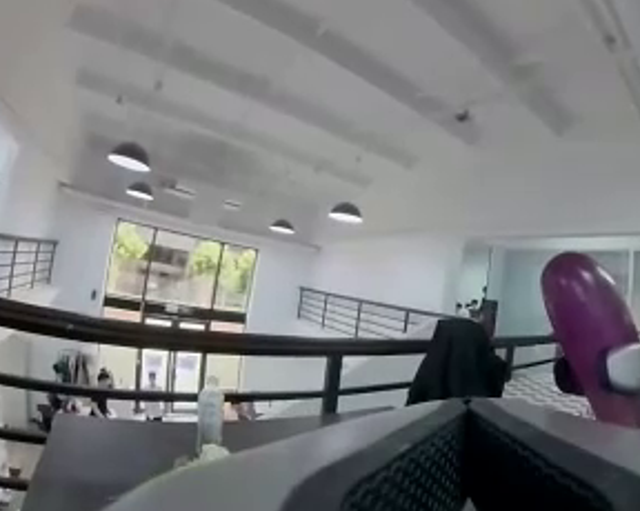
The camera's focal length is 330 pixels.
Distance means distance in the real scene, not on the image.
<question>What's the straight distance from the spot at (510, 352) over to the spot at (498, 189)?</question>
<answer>2.87 m</answer>
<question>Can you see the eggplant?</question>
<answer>yep</answer>
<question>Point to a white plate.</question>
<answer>no white plate in this image</answer>
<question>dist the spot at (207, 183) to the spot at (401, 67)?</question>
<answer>4.73 m</answer>
